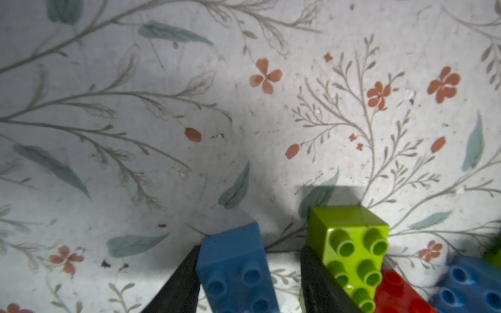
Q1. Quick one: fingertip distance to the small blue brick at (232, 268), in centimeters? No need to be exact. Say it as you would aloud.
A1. two centimetres

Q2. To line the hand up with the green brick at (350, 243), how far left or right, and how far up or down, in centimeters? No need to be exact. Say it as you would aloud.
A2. right by five centimetres / up by two centimetres

